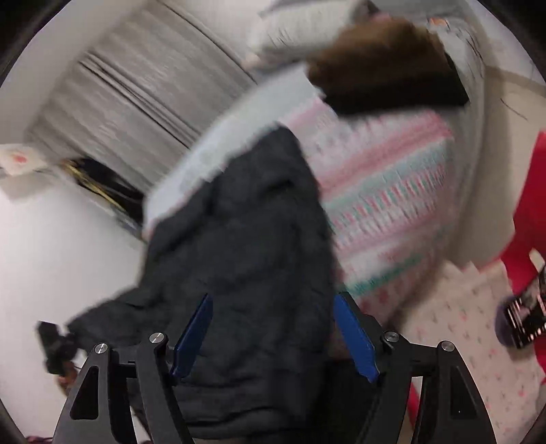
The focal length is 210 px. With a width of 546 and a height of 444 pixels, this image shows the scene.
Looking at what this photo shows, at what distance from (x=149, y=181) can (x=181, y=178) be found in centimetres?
133.2

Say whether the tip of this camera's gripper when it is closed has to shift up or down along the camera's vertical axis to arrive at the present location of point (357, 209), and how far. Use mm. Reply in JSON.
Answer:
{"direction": "up", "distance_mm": 73}

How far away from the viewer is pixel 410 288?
174mm

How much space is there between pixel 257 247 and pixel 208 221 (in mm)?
190

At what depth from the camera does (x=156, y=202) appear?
1208 mm

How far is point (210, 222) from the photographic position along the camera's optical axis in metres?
0.429

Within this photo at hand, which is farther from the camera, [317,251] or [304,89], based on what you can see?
[304,89]

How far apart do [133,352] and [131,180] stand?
8.116 feet

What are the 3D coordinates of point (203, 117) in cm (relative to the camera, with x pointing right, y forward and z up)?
(-81.6, 207.1, 142.6)

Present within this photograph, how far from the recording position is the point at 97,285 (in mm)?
1175

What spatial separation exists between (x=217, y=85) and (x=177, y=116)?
62.3 centimetres

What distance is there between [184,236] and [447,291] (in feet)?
1.673

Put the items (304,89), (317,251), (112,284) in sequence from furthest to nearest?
(112,284) > (304,89) > (317,251)

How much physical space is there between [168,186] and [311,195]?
1.213 meters

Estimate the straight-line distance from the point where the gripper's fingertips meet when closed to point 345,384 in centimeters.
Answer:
12.1

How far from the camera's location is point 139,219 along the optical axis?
1958 mm

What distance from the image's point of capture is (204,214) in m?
0.470

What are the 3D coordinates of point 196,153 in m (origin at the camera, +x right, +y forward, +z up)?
(-0.493, 1.207, 0.550)

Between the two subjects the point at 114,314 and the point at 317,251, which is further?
the point at 114,314

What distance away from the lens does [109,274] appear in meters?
1.355

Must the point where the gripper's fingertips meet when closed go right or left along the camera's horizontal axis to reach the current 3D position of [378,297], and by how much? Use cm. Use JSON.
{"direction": "right", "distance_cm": 10.6}

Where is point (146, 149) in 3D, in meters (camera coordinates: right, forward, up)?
(-1.402, 1.870, 0.997)

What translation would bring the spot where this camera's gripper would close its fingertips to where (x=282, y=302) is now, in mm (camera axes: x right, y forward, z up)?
(10, 99, -35)

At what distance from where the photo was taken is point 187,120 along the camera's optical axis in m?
1.984

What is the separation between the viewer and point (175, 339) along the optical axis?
73mm

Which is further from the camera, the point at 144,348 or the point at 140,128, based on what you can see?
the point at 140,128

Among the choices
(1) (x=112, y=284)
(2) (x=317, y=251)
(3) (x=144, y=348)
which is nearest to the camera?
(3) (x=144, y=348)
